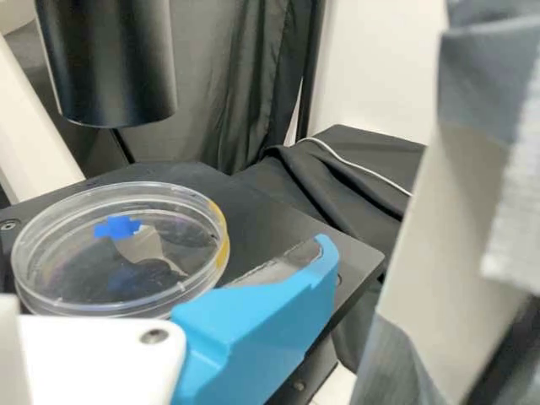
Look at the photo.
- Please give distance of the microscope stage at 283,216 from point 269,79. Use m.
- Roughly 0.850 m
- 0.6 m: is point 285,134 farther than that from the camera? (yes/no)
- Yes
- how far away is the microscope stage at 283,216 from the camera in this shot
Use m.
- Roughly 0.229 m
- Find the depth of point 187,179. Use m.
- Roughly 0.261 m
